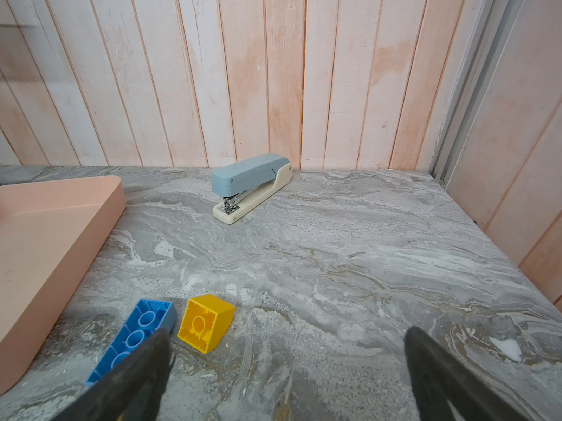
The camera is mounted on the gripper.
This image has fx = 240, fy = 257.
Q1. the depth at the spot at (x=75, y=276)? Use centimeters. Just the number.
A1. 24.9

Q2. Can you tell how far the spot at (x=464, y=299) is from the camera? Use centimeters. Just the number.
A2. 23.4

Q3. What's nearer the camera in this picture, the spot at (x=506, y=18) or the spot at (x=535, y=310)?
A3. spot at (x=535, y=310)

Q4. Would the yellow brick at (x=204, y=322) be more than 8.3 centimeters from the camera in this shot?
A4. yes

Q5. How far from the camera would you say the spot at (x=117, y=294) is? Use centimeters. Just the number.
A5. 24.7

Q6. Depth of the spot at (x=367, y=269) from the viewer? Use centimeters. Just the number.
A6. 26.6

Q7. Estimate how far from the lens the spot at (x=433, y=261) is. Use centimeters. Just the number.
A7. 27.3

